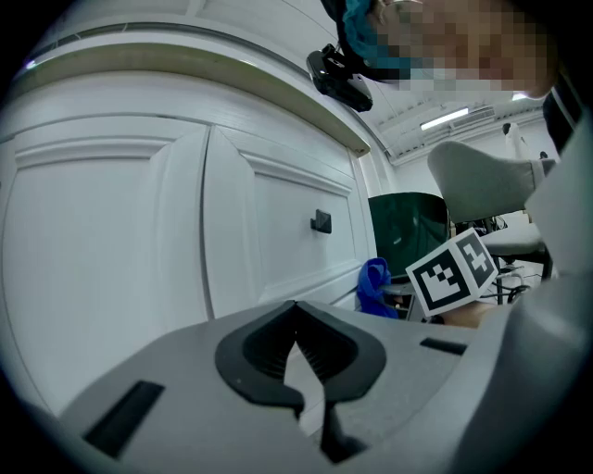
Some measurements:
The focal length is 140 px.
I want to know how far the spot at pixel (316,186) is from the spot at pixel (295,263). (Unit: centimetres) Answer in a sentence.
The real-world distance between the spot at pixel (316,186) and the spot at pixel (295,263) is approximately 12.2 centimetres.
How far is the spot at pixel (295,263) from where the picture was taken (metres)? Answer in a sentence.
The spot at pixel (295,263) is at a depth of 0.168 metres.
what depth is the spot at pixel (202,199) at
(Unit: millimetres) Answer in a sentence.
The camera sees the spot at pixel (202,199) at a depth of 107 millimetres.
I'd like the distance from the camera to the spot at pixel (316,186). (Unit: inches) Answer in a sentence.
The spot at pixel (316,186) lies at roughly 8.2 inches from the camera.
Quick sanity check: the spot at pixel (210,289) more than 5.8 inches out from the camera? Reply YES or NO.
NO
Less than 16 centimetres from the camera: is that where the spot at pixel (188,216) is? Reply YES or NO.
YES
